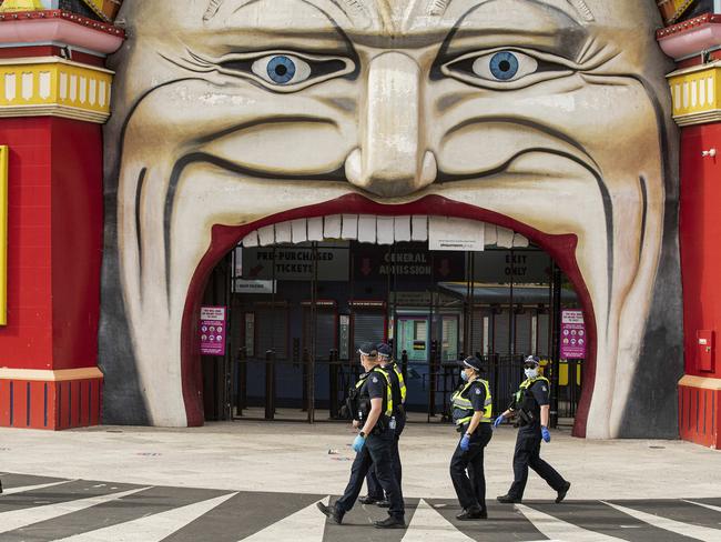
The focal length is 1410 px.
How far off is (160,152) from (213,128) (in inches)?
38.8

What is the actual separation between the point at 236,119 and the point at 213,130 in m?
0.43

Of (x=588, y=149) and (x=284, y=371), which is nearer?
(x=588, y=149)

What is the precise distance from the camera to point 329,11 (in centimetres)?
2266

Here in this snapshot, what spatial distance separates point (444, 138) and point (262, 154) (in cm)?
298

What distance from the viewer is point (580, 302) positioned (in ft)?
77.6

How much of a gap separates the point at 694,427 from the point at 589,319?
2.46 m

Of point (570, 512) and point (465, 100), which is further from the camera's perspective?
point (465, 100)

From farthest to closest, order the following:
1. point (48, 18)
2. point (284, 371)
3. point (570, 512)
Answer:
point (284, 371) → point (48, 18) → point (570, 512)

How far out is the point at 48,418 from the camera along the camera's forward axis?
22078 millimetres

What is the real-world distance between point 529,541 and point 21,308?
1187 centimetres

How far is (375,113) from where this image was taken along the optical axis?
73.4 feet

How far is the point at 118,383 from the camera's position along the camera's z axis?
76.9ft

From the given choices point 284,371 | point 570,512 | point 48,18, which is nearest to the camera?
point 570,512

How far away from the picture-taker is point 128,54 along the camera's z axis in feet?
76.6

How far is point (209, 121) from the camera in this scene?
907 inches

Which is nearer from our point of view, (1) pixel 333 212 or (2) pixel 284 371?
(1) pixel 333 212

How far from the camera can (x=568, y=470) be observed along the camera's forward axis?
61.4 ft

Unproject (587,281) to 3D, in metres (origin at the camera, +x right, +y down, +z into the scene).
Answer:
(3.73, 0.17, 23.20)

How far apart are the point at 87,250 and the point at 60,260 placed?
2.23ft

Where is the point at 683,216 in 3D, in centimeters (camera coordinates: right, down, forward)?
(526, -89, 2294)

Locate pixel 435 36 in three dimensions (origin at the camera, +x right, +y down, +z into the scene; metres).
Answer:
(1.20, -3.75, 22.56)

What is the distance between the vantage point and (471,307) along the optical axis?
26.1 meters
